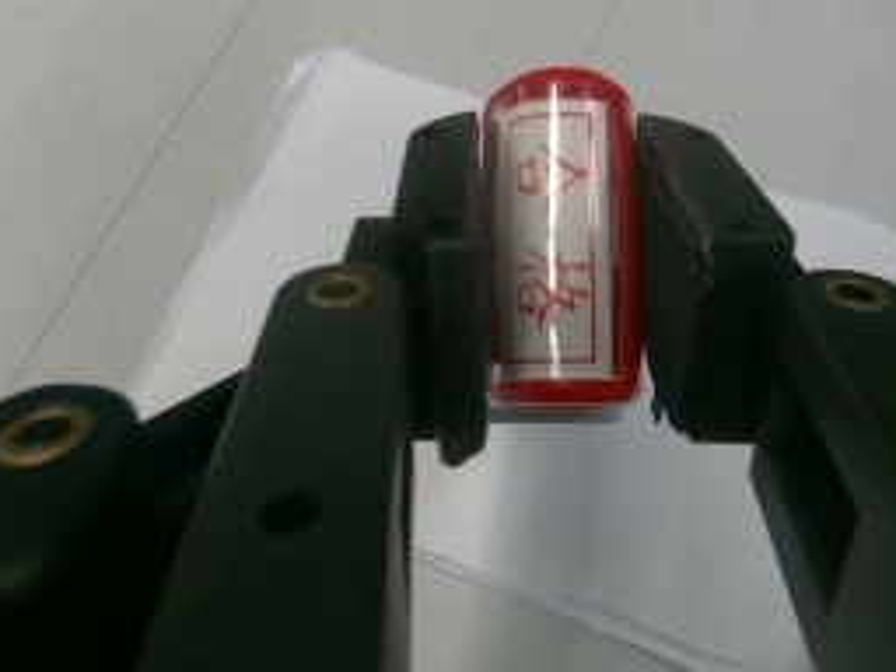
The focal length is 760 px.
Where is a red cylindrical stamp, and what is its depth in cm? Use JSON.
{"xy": [558, 253], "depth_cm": 10.3}
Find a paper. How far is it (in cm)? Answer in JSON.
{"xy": [740, 516], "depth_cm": 16.5}
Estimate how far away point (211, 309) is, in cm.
17.7
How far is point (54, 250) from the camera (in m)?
0.183
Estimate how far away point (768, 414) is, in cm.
8.4
